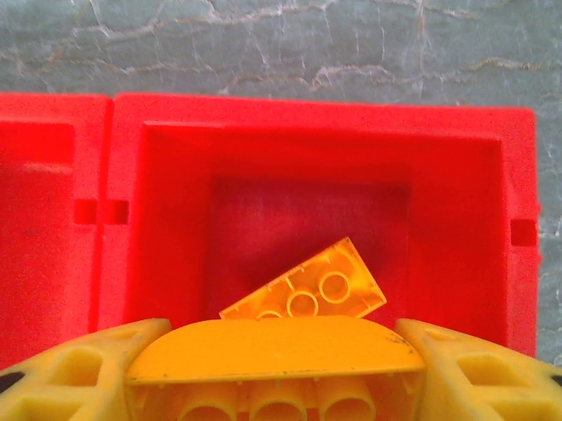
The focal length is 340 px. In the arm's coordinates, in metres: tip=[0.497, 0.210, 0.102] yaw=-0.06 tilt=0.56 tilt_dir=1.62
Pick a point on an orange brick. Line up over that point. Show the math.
Orange brick: at (277, 350)
Where the gripper would land: (285, 336)
Offset right in the image ≈ 0.000 m
Offset up in the image ≈ 0.003 m
Image right, in the arm's axes = (cos(yaw), sin(yaw)) = (cos(-0.06), sin(-0.06)) = (0.998, -0.060)
Image up, in the arm's axes = (-sin(yaw), cos(yaw)) = (0.060, 0.998)
Move = offset right * image right + offset up * image up = 0.000 * (0.998, -0.060) + 0.003 * (0.060, 0.998) = (0.000, 0.003) m
Target = tip + move = (0.497, 0.210) + (0.000, 0.003) = (0.497, 0.213) m
Distance to move = sqrt(0.000^2 + 0.003^2) = 0.003 m
Lined up before the move (within 0.02 m)? 0.003 < 0.02, so yes
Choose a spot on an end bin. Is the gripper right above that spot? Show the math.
End bin: at (457, 176)
Where the gripper would land: (285, 336)
Offset right in the image ≈ 0.056 m
Offset up in the image ≈ 0.047 m
Image right, in the arm's axes = (cos(yaw), sin(yaw)) = (cos(-0.06), sin(-0.06)) = (0.998, -0.060)
Image up, in the arm's axes = (-sin(yaw), cos(yaw)) = (0.060, 0.998)
Move = offset right * image right + offset up * image up = 0.056 * (0.998, -0.060) + 0.047 * (0.060, 0.998) = (0.059, 0.044) m
Target = tip + move = (0.497, 0.210) + (0.059, 0.044) = (0.556, 0.254) m
Distance to move = sqrt(0.059^2 + 0.044^2) = 0.074 m
Lined up (within 0.02 m)? 0.074 >= 0.02, so no
